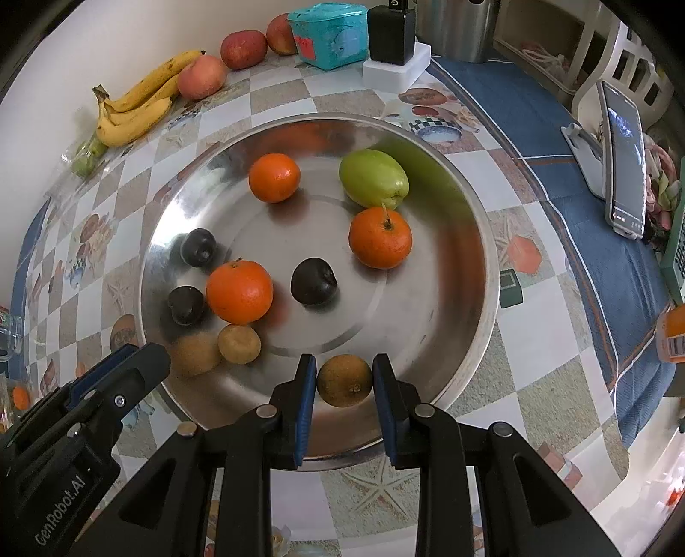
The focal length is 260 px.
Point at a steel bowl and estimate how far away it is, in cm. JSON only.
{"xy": [427, 312], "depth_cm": 15.2}
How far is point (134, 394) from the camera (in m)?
0.078
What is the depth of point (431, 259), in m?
0.158
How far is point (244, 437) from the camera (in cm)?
6.6
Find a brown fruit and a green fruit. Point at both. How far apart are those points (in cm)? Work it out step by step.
Brown fruit: at (343, 379), depth: about 11.4 cm
Green fruit: at (372, 177), depth: about 14.7 cm
Offset across the image: about 11.1 cm
Depth offset = 14.7 - 11.4 = 3.3 cm
Distance = sqrt(offset across the image^2 + depth offset^2) = sqrt(11.1^2 + 3.3^2) = 11.6 cm
